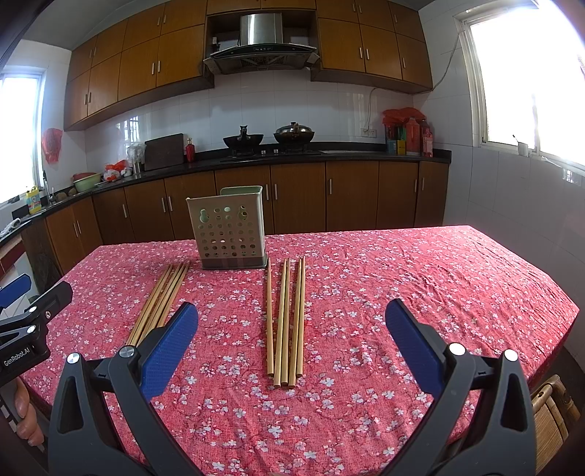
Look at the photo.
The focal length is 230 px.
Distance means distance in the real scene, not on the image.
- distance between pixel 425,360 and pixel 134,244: 68cm
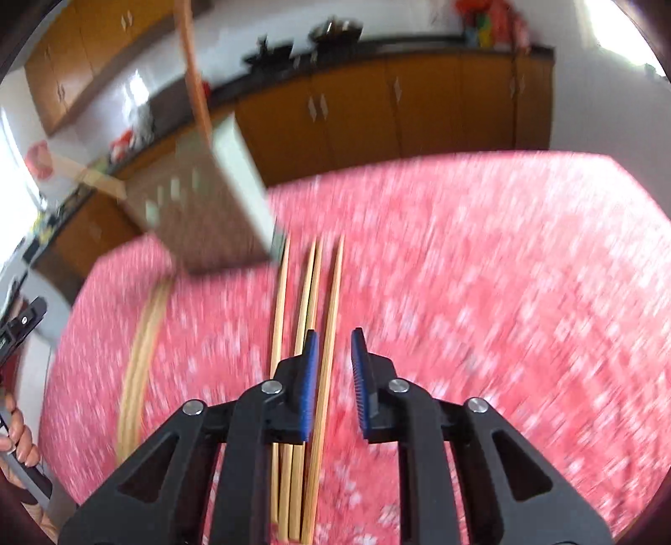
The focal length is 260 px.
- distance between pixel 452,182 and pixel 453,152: 127cm
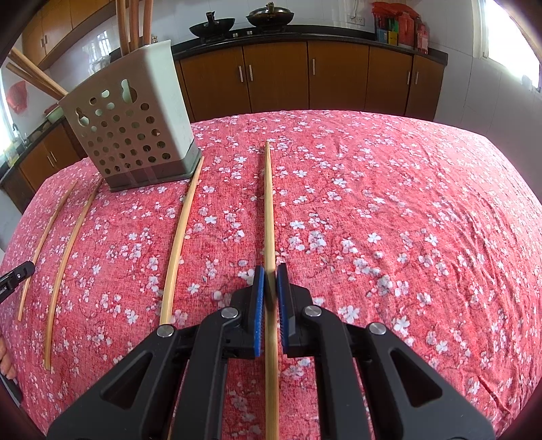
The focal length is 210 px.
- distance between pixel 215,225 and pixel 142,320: 9cm
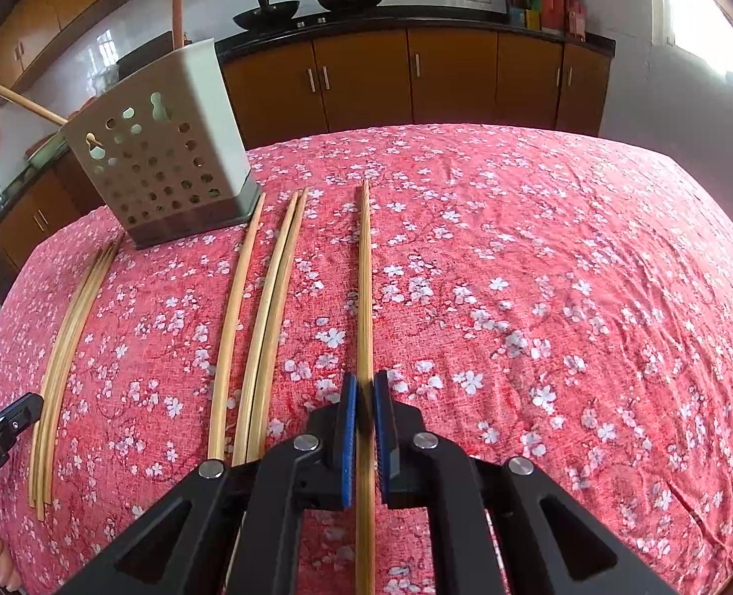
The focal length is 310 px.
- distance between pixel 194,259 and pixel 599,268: 28cm
